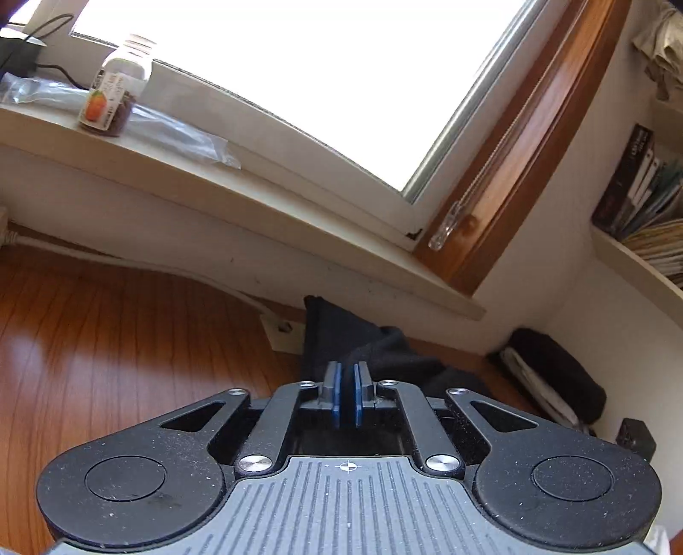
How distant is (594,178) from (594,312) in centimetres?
46.2

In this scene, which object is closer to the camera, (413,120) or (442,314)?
(413,120)

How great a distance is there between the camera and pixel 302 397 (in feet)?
0.304

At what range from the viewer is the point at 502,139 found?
0.472 m

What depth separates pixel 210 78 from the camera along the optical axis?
29.4cm

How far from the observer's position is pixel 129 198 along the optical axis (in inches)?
9.03

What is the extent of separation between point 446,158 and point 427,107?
0.095m

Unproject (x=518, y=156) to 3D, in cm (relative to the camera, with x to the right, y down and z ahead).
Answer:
(28.6, -21.9, 45.5)

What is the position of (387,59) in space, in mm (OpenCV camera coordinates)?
(55, -332, 380)

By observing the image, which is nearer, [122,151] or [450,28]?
[122,151]

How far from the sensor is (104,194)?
213 millimetres

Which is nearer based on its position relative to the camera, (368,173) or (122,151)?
(122,151)

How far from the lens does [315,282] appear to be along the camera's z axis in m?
0.396

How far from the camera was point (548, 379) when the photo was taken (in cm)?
66.3

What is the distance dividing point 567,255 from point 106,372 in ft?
3.082

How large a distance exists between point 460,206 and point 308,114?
28.2cm

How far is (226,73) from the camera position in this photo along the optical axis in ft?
0.991

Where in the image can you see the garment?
[341, 337]
